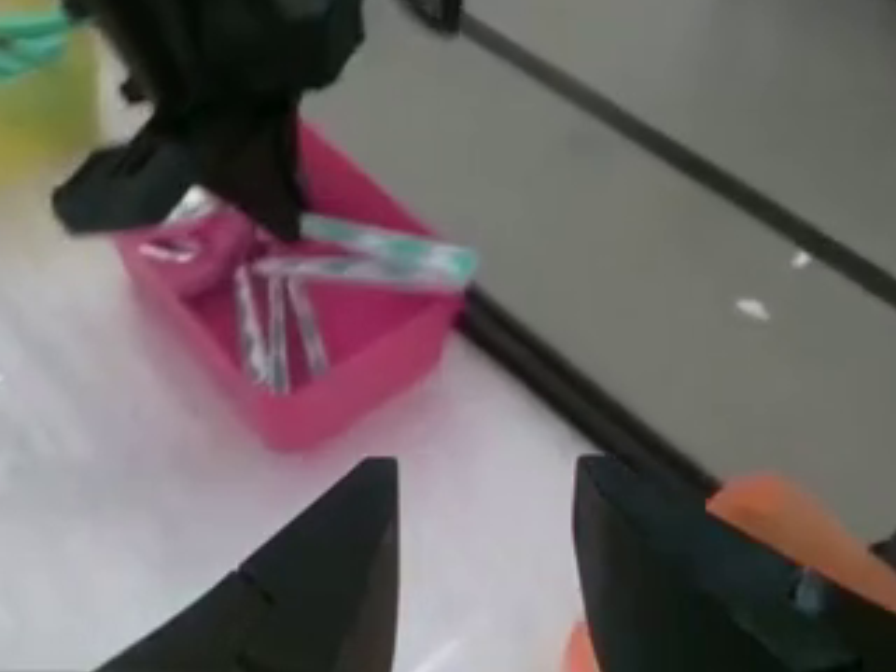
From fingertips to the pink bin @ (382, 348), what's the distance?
0.320 m
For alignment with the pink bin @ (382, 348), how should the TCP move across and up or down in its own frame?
left: 0.018 m / down: 0.100 m
